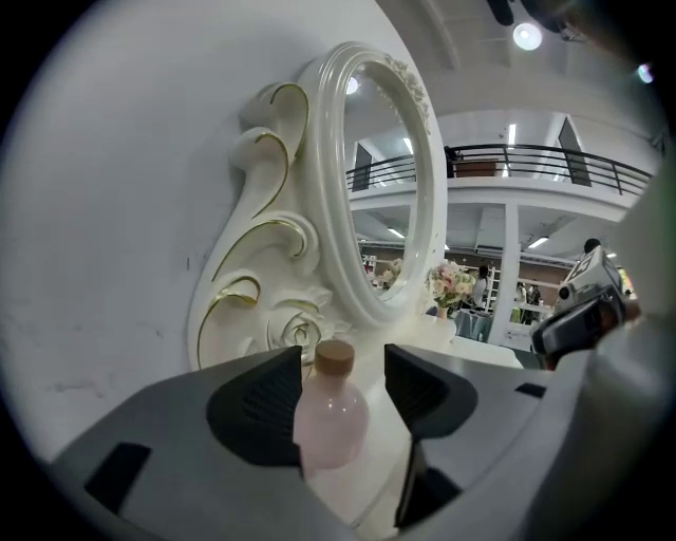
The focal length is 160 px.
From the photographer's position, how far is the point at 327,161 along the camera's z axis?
0.445 ft

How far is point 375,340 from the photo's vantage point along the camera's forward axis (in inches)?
11.63

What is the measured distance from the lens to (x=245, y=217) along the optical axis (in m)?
0.106

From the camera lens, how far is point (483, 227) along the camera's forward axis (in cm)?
310.9

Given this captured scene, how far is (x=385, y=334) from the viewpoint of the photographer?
0.329 metres

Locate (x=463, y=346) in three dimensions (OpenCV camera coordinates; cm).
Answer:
(48.6, 30.1, 50.2)

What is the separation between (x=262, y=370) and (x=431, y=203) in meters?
0.605

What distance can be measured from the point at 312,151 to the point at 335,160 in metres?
0.027

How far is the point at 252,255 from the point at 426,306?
2.017ft

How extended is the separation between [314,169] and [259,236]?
77 millimetres

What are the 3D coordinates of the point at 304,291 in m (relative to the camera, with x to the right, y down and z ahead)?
(-0.034, 0.021, 0.152)

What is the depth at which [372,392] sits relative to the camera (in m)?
0.199

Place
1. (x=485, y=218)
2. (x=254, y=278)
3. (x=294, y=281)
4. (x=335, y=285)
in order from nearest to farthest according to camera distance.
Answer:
(x=254, y=278), (x=294, y=281), (x=335, y=285), (x=485, y=218)

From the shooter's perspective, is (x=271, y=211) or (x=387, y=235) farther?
(x=387, y=235)

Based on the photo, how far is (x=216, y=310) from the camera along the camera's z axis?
0.093 meters

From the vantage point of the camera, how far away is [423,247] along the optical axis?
0.477 meters

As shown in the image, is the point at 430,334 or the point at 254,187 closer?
the point at 254,187
